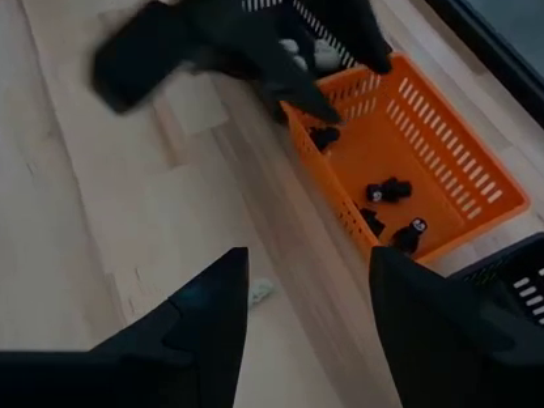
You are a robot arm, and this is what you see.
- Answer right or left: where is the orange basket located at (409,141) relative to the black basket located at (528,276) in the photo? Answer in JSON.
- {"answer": "left"}
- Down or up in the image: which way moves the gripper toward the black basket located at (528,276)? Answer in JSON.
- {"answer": "down"}
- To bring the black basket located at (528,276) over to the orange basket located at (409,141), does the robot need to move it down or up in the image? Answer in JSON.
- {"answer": "up"}
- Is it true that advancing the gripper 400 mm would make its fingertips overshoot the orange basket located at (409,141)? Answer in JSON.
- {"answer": true}
